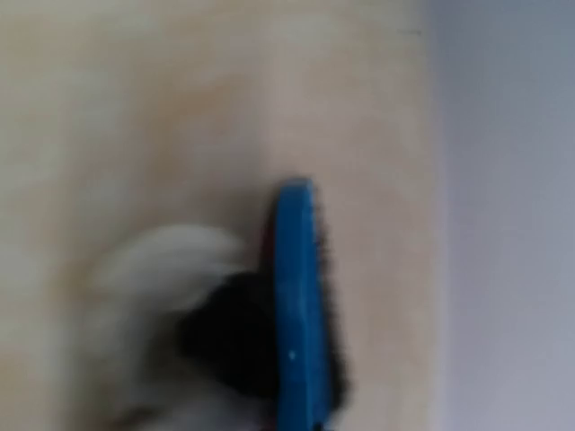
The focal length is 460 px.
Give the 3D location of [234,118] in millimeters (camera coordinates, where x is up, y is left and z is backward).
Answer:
(32, 16, -149)

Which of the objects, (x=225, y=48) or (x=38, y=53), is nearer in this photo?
(x=38, y=53)

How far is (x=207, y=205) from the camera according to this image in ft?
0.451

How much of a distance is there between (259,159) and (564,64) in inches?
9.63

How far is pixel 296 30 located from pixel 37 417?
0.164 m

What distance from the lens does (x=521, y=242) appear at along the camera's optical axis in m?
0.288

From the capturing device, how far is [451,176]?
32.0 centimetres

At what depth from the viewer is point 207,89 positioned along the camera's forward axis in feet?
0.461

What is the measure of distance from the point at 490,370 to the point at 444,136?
0.170 m

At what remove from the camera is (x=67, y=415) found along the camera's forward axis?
9.6 cm

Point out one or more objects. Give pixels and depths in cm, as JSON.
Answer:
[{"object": "blue hand brush", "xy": [296, 306], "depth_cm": 12.1}]

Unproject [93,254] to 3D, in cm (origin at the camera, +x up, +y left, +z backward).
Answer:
(-0.9, 4.6, -10.6)

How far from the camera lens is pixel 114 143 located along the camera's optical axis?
113 mm

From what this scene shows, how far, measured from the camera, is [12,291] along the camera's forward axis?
89mm

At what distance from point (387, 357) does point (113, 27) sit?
0.651 ft

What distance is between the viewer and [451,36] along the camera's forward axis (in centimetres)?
32.2

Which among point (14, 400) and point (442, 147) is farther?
point (442, 147)

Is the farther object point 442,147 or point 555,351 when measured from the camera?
point 442,147
